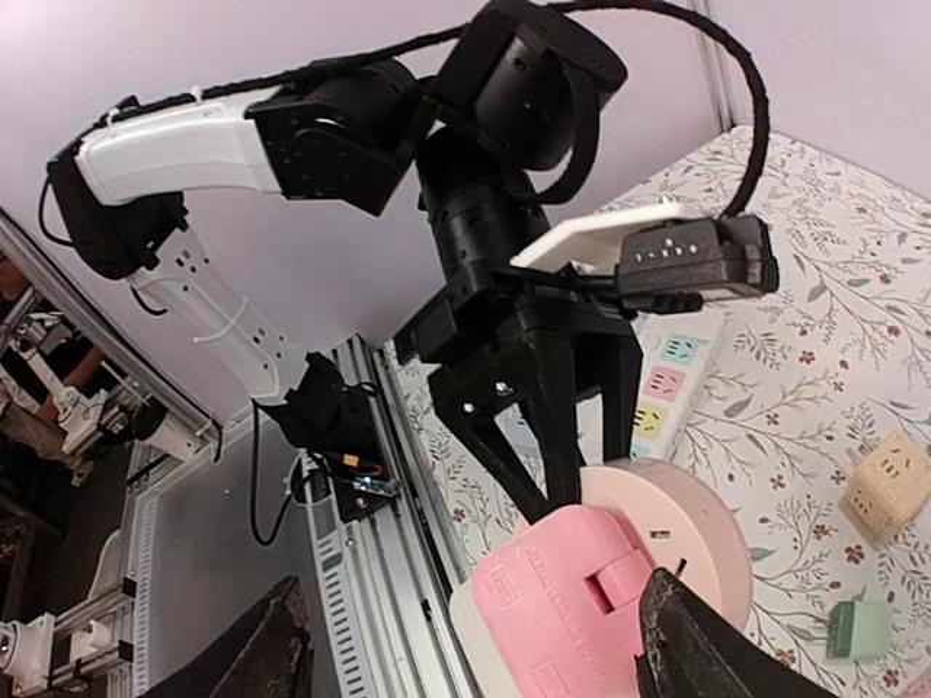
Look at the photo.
Operator: How far laterally do the gripper fingers have to travel to be aligned with the beige cube?
Robot: Right by 11.7 inches
Operator: What's the approach-axis offset to the beige cube from the fingertips?
Robot: ~4.8 inches
